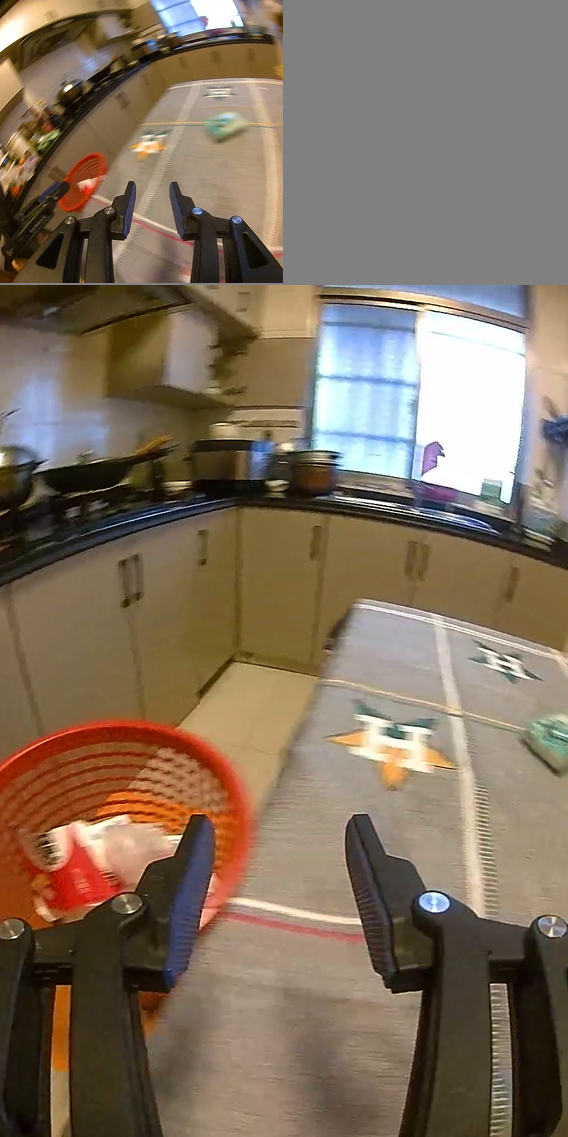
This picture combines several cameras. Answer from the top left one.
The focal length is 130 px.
Question: Camera-to-surface at [152, 264] range? Report lengths in millimeters. Roughly is fine. Answer in a sentence.
Answer: The distance from the camera to the surface at [152, 264] is 127 mm.

Question: Report the depth value at the surface at [77, 63]. Report lengths in millimeters. Roughly is fine. Answer in a sentence.
Answer: The distance from the camera to the surface at [77, 63] is 1237 mm.

Question: Where along the depth axis is the surface at [81, 200], counting from the camera? Report lengths in millimeters. Roughly is fine. Tell me briefly.
Answer: The surface at [81, 200] is at a depth of 409 mm.

Question: which is nearer, the surface at [243, 55] or the surface at [116, 185]
Answer in a sentence.
Answer: Comparing how far the surface at [243, 55] and the surface at [116, 185] are from the camera, the nearer is the surface at [116, 185].

Question: Based on this photo, what's the distance between the surface at [116, 185] and the surface at [243, 55]? Report lengths in millimeters. Roughly is fine. Answer in a sentence.
Answer: Between the surface at [116, 185] and the surface at [243, 55], the distance is 1489 mm.

Question: Say the depth of the surface at [183, 124]. Report lengths in millimeters. Roughly is fine. Answer in a sentence.
Answer: Looking through the camera, the surface at [183, 124] is about 315 mm away.

Question: Determine whether the surface at [235, 52] is positioned at a distance of less than 400 mm from the camera.
Answer: No

Question: Please give distance of the surface at [235, 52] from the surface at [152, 264]. Report lengths in millimeters. Roughly is fine. Answer in a sentence.
Answer: The segment joining the surface at [235, 52] and the surface at [152, 264] has a length of 1545 mm.

